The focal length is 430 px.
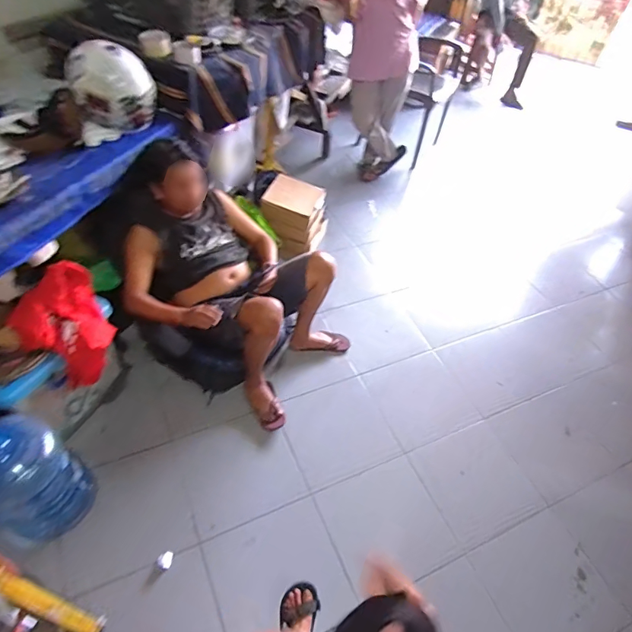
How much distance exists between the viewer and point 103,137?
1.52m

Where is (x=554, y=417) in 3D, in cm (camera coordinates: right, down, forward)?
(100.4, 43.1, 171.3)

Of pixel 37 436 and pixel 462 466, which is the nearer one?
pixel 37 436

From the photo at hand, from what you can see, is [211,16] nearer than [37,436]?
No

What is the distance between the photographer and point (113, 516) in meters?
1.40

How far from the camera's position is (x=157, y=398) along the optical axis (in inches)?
67.81

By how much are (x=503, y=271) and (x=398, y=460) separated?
4.682 feet

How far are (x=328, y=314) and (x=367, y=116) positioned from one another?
131.2 centimetres

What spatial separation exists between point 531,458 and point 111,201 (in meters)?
1.80

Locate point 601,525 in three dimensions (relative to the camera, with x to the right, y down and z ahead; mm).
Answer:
(994, 732, 1382)

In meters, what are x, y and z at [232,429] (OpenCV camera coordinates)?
(-0.321, 0.444, 1.643)

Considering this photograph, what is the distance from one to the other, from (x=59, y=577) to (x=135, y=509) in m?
0.27

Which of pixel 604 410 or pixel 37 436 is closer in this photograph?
pixel 37 436

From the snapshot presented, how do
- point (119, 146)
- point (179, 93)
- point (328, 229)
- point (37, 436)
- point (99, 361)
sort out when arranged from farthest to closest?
point (328, 229), point (179, 93), point (119, 146), point (99, 361), point (37, 436)

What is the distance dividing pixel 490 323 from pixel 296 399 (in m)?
1.18

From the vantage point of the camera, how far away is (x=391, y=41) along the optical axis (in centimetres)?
241.8

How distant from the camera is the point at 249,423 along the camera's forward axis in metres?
1.66

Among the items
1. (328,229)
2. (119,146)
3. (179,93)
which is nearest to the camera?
(119,146)

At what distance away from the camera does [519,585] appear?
1.33m

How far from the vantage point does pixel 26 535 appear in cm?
126.9

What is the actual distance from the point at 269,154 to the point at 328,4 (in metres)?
0.79

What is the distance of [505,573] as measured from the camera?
1359mm

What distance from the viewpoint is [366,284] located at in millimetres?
2364
